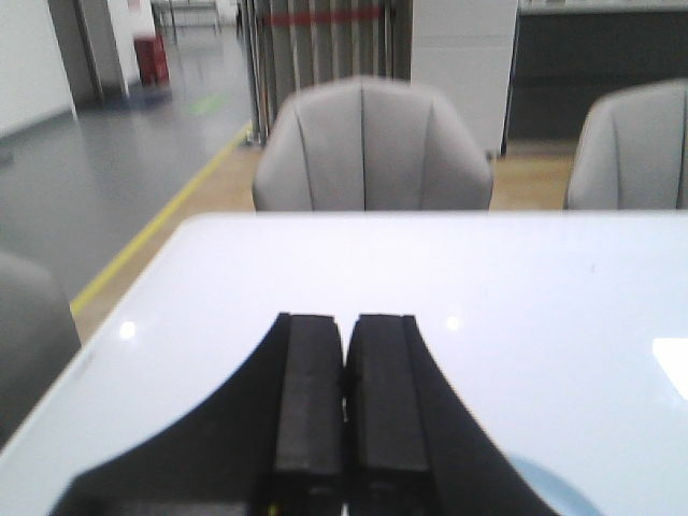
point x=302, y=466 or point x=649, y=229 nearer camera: point x=302, y=466
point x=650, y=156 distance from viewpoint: 101 centimetres
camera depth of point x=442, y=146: 110 centimetres
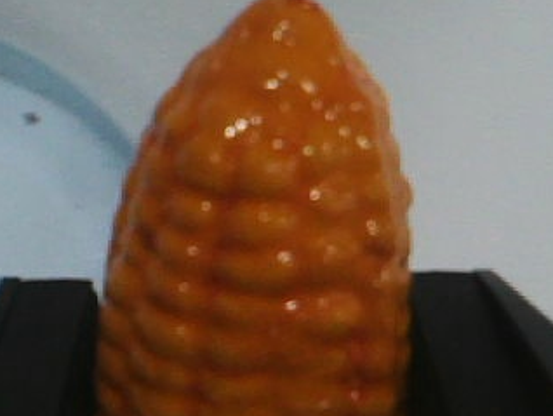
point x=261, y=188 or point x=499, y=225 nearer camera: point x=261, y=188
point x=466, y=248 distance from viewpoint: 27 centimetres
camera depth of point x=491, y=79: 27 centimetres
